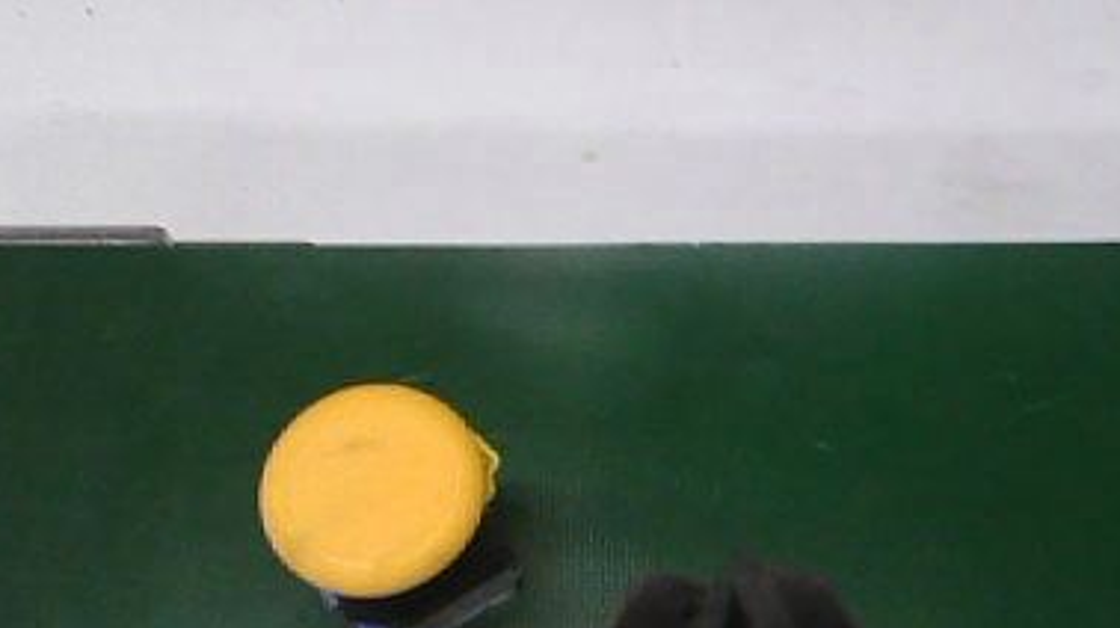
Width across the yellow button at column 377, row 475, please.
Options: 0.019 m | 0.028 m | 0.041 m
0.041 m
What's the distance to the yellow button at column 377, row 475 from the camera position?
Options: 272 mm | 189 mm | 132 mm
272 mm
